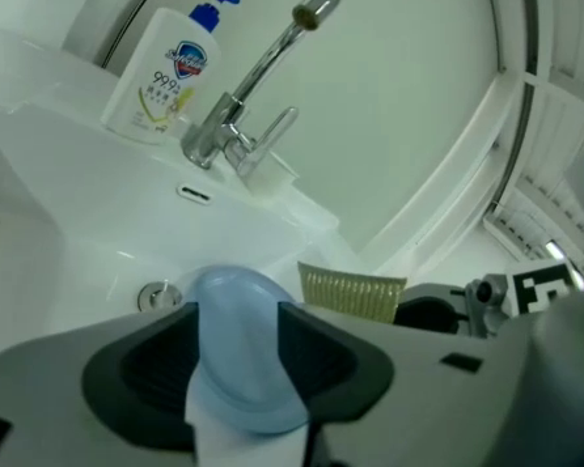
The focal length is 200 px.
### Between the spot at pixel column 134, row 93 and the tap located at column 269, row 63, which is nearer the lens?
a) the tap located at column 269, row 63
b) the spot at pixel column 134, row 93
b)

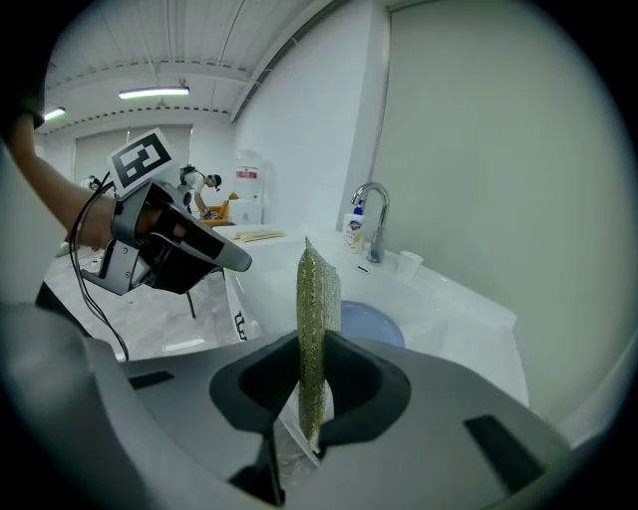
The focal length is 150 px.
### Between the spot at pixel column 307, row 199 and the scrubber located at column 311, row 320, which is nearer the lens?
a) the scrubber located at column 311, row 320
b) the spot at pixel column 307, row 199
a)

